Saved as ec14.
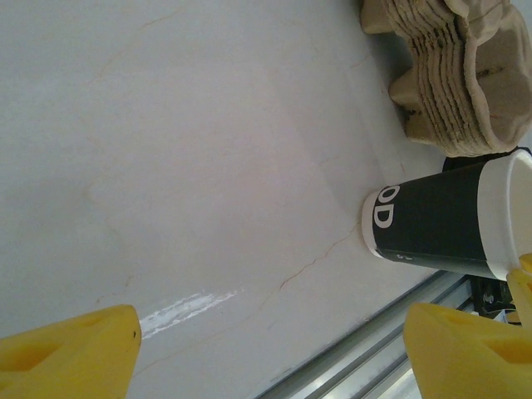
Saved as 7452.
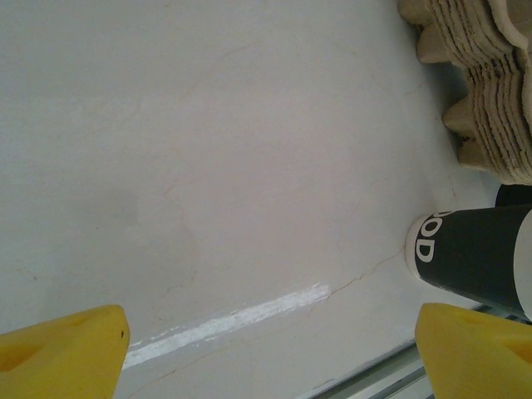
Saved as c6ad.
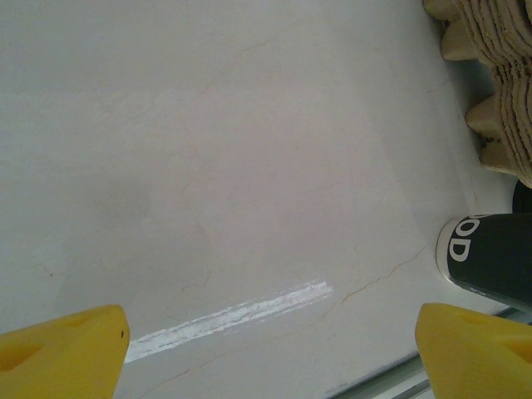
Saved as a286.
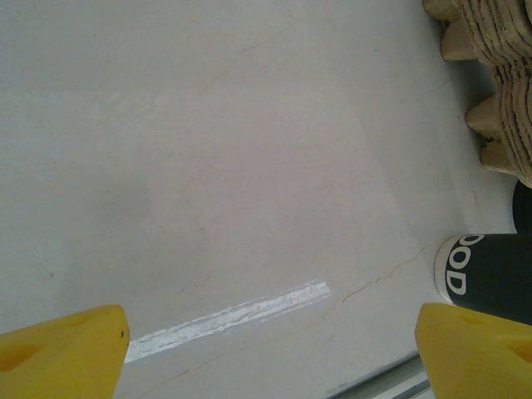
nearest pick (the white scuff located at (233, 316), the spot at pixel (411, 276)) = The white scuff located at (233, 316)
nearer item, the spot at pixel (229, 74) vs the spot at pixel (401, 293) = The spot at pixel (229, 74)
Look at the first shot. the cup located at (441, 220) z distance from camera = 22 centimeters
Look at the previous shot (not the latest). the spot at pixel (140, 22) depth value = 19 centimeters
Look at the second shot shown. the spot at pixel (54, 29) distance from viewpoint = 18 centimeters
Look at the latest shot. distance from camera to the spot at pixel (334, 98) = 24 centimeters
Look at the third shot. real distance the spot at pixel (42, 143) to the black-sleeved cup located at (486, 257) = 29 centimeters
